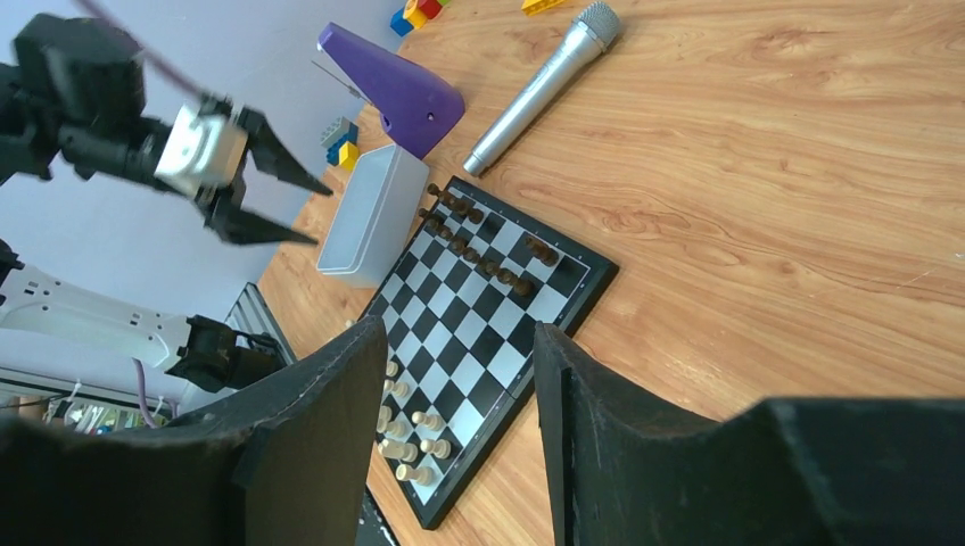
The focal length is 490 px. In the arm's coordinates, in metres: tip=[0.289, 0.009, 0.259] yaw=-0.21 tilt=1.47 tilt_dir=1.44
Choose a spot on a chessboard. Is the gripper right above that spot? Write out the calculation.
Chessboard: pixel (460, 317)
Spot straight below the gripper: (708, 458)
Gap right in the image ~ -0.204 m
Gap up in the image ~ 0.162 m
Image right, in the arm's axes = (cos(yaw), sin(yaw)) = (cos(-0.21), sin(-0.21)) = (0.978, -0.208)
Image up, in the arm's axes = (-sin(yaw), cos(yaw)) = (0.208, 0.978)
Move = gap right * image right + gap up * image up = -0.204 * (0.978, -0.208) + 0.162 * (0.208, 0.978) = (-0.166, 0.201) m
Target = tip + move = (0.289, 0.009) + (-0.166, 0.201) = (0.123, 0.210) m
Distance to move = sqrt((-0.166)**2 + 0.201**2) = 0.261 m
Lined up (within 0.02 m)? 0.261 >= 0.02, so no
